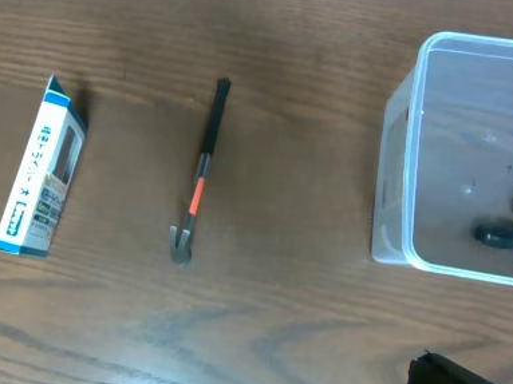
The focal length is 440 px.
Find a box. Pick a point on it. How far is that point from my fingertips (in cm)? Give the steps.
Where the fingertips would meet: at (188, 376), depth ≈ 9.5 cm
Box: at (58, 137), depth ≈ 34.9 cm
Forward = object depth - fingertip depth = 34.9 - 9.5 = 25.4 cm
Right of the fingertips ≈ -10.8 cm
Down from the fingertips ≈ -10.3 cm
Total distance = √(forward² + right² + down²) = √(25.4² + (-10.8)² + (-10.3)²) = 29.5 cm
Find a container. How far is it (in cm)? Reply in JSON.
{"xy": [501, 117], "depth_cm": 41.7}
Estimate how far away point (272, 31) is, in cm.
44.0
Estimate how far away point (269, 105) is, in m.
0.43
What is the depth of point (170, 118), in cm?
42.8
